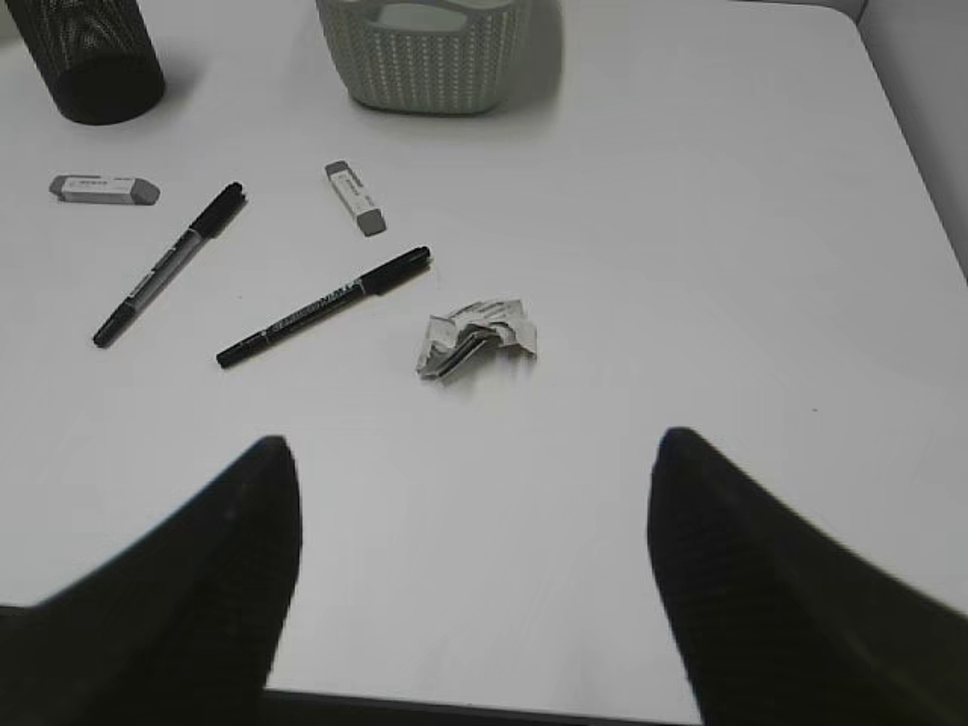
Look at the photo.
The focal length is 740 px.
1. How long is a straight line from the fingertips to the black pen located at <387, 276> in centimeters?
33.2
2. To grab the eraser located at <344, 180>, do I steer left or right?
left
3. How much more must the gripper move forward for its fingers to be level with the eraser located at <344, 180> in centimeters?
39.1
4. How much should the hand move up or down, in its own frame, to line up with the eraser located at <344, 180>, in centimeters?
down 3.7
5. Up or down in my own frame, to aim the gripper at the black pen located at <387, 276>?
down
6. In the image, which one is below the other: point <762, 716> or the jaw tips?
point <762, 716>
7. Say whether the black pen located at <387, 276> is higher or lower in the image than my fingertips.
higher
